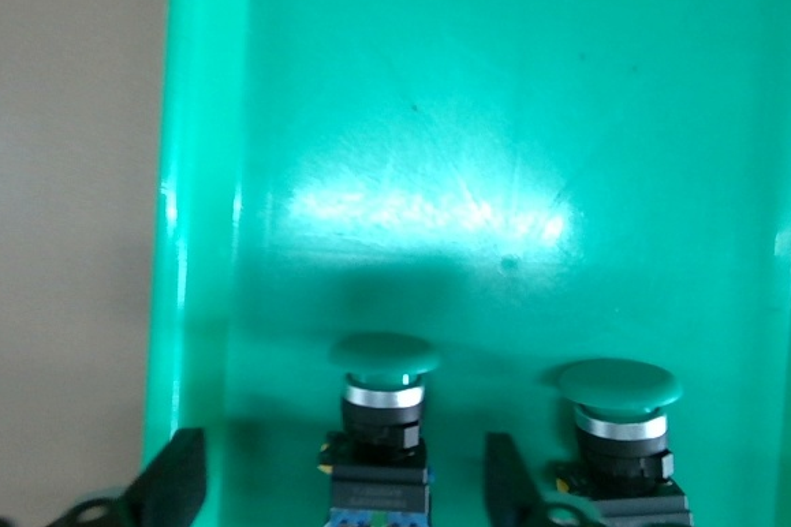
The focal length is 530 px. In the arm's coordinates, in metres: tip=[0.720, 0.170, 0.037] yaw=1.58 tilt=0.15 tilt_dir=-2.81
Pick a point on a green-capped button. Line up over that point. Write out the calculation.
Green-capped button: at (379, 459)
Where the gripper would land: (353, 436)
Gap right in the image ≈ 0.009 m
Gap up in the image ≈ -0.008 m
Image right, in the arm's axes = (cos(yaw), sin(yaw)) = (cos(1.58), sin(1.58)) = (-0.009, 1.000)
Image up, in the arm's axes = (-sin(yaw), cos(yaw)) = (-1.000, -0.009)
Move = gap right × image right + gap up × image up = 0.009 × (-0.009, 1.000) + (-0.008) × (-1.000, -0.009) = (0.008, 0.009) m
Target = tip + move = (0.720, 0.170) + (0.008, 0.009) = (0.728, 0.179) m
Distance to move = √(0.008² + 0.009²) = 0.012 m
Lined up before moving (within 0.02 m)? 0.012 < 0.02, so yes
